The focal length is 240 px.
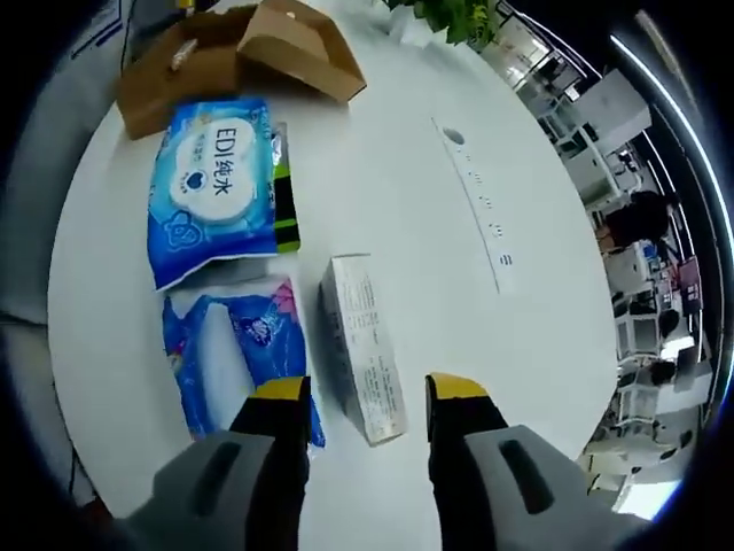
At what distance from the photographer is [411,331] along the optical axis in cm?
21.1

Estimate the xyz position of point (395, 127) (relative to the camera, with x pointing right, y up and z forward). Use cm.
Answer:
(3.6, 19.4, 28.6)

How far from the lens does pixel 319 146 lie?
0.775ft

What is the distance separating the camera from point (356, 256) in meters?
0.147

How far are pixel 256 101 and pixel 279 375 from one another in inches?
9.74

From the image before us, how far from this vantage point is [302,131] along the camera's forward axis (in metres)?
0.235

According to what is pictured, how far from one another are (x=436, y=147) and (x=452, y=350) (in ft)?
0.877

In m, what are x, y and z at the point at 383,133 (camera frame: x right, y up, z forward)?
(0.020, 0.176, 0.274)

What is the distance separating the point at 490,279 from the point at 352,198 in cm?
18.4

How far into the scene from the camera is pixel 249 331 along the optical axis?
0.399ft

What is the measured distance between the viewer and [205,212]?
0.140 metres

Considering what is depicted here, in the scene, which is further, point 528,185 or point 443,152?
point 528,185

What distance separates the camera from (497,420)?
0.065m

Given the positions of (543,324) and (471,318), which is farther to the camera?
(543,324)

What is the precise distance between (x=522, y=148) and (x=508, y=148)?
85 mm

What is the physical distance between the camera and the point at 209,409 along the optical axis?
3.69 inches

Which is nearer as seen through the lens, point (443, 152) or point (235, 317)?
point (235, 317)

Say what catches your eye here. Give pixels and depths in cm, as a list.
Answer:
- blue crinkled pouch [235, 356]: 11.1 cm
- thin green-and-black packet [284, 207]: 20.1 cm
- blue wet-wipe pack [212, 184]: 14.6 cm
- white carton [365, 344]: 13.3 cm
- long white strip [475, 201]: 29.5 cm
